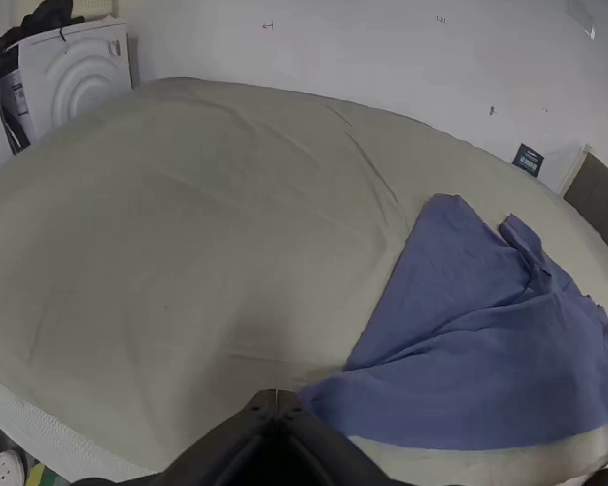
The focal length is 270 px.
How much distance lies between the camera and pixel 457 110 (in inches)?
37.59

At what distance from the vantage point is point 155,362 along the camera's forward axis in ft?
0.561

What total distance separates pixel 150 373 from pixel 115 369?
0.032 metres

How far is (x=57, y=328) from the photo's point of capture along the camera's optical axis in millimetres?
164

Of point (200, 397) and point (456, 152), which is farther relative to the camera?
point (456, 152)

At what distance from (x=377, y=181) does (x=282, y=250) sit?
0.782 feet

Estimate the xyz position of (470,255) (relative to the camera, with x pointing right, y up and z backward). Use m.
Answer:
(0.224, -0.009, -0.316)

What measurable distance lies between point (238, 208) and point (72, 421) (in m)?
0.282

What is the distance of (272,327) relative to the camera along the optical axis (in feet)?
0.694

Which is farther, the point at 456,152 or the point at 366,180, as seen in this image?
the point at 456,152

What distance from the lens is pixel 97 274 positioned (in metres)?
0.215

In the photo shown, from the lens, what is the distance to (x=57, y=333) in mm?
162

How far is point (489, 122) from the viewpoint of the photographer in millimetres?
947

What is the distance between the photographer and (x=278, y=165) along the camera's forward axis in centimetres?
40.7

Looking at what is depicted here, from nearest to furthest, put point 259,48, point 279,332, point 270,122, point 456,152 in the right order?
point 279,332
point 270,122
point 456,152
point 259,48

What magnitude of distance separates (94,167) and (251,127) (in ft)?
1.033

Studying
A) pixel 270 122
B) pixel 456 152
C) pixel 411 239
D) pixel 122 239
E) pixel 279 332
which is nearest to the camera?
pixel 279 332

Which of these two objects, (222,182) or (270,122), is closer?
(222,182)

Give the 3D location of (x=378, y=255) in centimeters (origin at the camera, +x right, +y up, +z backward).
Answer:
(8.5, -1.2, -29.6)

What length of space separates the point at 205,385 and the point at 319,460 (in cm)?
14.1

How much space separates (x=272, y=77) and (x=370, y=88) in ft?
1.305

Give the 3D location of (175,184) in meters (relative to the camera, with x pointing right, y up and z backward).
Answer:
(-0.176, 0.086, -0.338)

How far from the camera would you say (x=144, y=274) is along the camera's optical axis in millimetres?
226
